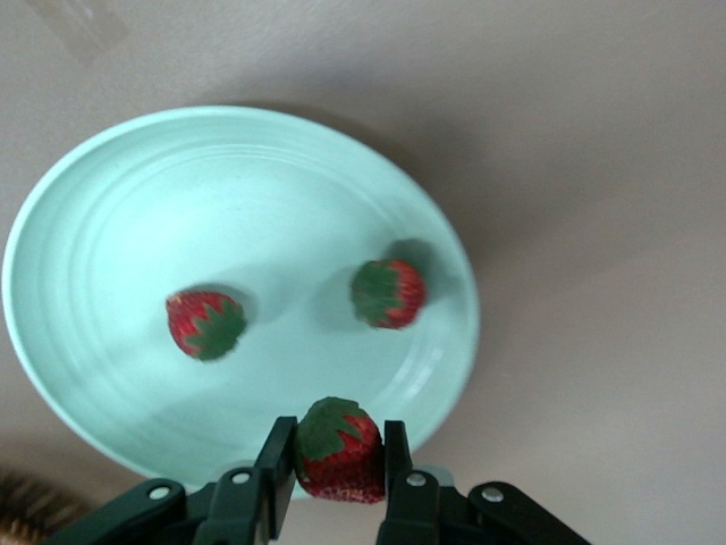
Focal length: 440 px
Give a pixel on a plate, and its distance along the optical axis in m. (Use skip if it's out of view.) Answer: (103,217), 0.184 m
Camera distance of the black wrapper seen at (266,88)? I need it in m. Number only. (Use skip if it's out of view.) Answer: skip
